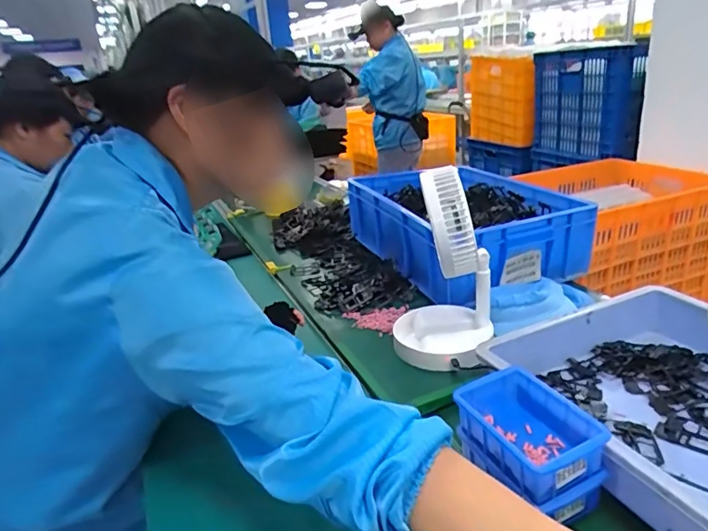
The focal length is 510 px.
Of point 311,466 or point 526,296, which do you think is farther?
point 526,296

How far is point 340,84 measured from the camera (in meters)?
0.617

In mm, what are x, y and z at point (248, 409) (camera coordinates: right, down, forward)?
(-97, 134, 485)

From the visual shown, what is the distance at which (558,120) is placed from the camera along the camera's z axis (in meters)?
1.839

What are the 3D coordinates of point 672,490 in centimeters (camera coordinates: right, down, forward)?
(28.1, 19.9, 43.4)

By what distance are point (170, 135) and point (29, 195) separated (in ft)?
2.410

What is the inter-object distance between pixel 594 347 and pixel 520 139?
1.545 metres

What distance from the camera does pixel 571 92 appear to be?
1.819 metres

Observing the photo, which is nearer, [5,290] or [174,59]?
[174,59]

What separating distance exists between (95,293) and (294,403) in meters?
0.232

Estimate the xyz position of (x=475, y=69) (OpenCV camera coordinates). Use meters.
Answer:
(0.509, -0.819, 2.114)

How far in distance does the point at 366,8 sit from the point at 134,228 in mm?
1868

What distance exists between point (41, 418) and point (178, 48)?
427mm

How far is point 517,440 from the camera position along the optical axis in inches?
21.90

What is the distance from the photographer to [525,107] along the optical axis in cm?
193.7

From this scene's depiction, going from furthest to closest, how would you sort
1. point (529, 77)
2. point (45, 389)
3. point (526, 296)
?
1. point (529, 77)
2. point (526, 296)
3. point (45, 389)

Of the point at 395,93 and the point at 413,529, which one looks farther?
the point at 395,93

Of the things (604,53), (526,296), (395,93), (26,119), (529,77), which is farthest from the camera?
(395,93)

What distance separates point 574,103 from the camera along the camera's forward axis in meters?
1.726

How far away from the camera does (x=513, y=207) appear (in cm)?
109.5

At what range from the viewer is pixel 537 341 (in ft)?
2.390

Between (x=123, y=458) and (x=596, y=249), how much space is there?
1099 mm

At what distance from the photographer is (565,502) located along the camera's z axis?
482mm
